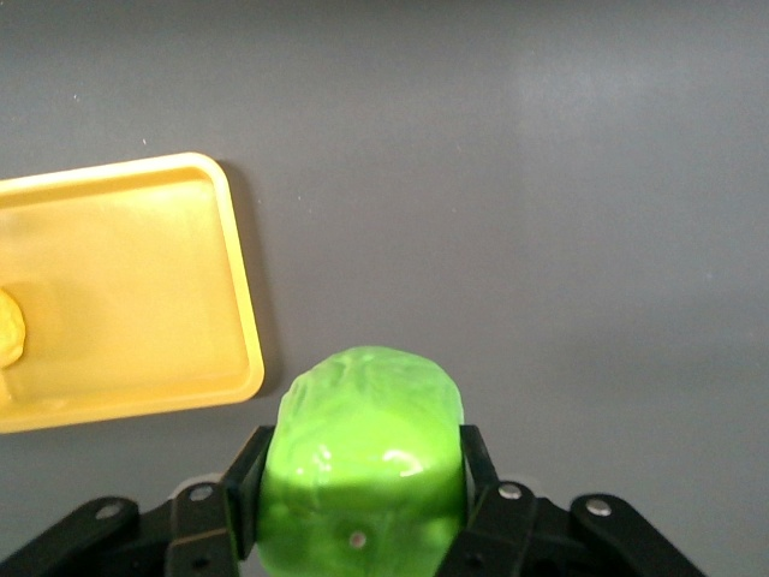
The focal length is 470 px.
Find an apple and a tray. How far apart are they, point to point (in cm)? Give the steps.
Apple: pixel (367, 462), depth ≈ 12.7 cm
Tray: pixel (119, 289), depth ≈ 50.8 cm
Difference across the image ≈ 29.3 cm
Depth difference = 50.8 - 12.7 = 38.1 cm
Straight-line distance = sqrt(difference across the image^2 + depth difference^2) = sqrt(29.3^2 + 38.1^2) = 48.1 cm
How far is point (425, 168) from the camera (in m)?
0.491
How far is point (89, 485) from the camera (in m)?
0.546
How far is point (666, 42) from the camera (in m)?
0.473
